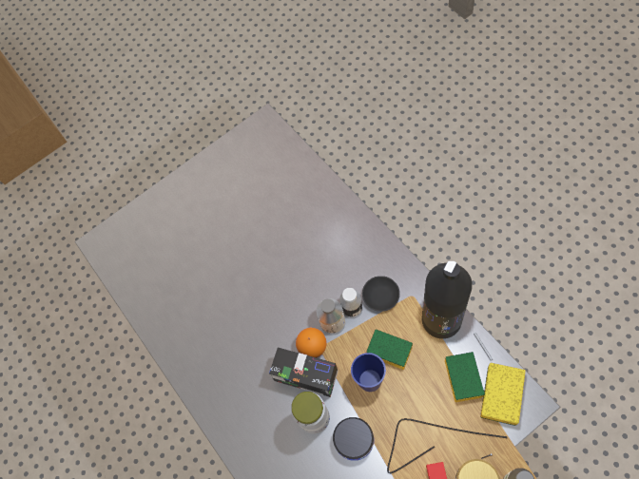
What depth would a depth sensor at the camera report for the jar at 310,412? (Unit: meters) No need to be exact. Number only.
1.3
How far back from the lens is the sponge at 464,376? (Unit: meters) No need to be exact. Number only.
1.4
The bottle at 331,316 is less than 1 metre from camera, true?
no
